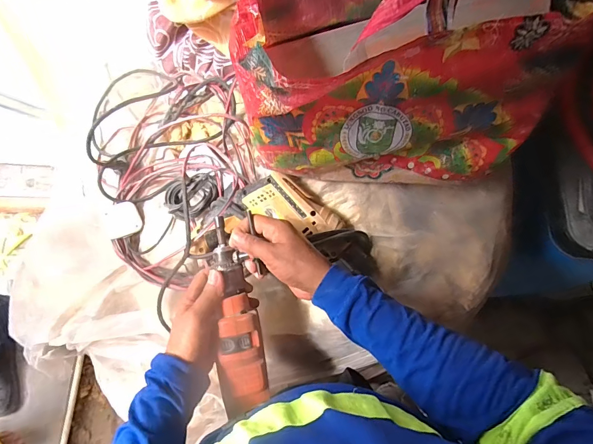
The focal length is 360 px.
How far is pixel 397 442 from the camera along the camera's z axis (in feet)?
0.860

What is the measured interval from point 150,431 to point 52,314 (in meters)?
0.431

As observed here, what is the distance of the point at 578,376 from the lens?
141.6 centimetres

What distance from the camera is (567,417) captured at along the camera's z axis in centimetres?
30.4

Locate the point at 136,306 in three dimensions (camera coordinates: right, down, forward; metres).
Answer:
(-0.278, 0.146, 0.621)

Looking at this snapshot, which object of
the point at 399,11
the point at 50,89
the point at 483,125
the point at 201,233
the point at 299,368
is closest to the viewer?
the point at 399,11

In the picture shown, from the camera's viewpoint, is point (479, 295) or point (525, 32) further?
point (479, 295)

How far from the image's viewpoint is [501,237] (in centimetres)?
55.7

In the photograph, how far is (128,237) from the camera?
613mm

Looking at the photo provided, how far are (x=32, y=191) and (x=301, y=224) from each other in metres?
1.427

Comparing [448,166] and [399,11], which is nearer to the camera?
[399,11]

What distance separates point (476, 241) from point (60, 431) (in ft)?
4.646

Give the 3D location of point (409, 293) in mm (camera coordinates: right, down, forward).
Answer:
(163, 104, 536)

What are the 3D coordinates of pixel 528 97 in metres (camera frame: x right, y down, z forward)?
(0.249, -0.134, 0.402)

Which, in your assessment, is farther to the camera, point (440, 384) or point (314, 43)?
point (314, 43)

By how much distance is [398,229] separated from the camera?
524mm

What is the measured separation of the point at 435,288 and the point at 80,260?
62.4 centimetres

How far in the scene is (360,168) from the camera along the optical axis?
0.493 m

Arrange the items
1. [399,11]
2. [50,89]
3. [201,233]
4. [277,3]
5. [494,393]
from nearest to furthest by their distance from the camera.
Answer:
[399,11], [494,393], [277,3], [201,233], [50,89]

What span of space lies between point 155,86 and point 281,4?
0.374m

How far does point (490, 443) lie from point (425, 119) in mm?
321

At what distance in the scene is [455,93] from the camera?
0.386 meters

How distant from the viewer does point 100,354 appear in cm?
69.4
